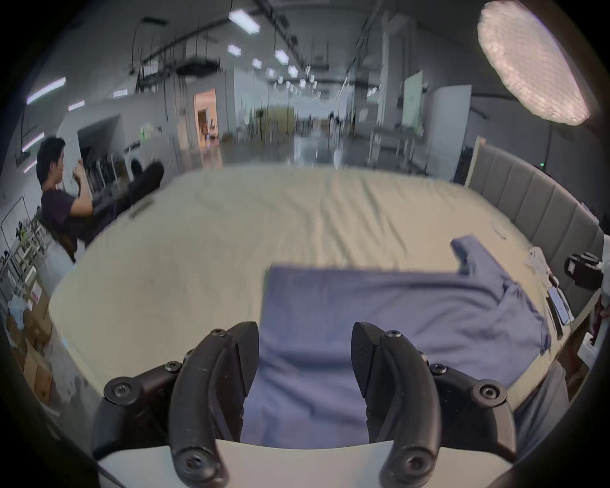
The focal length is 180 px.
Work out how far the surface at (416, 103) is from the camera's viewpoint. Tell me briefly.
About 8.2 feet.
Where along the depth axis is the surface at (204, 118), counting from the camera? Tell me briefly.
Roughly 16.9 feet from the viewpoint.
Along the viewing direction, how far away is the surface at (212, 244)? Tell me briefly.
Approximately 1.3 feet.
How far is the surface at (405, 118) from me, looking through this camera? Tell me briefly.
Roughly 10.2 feet.
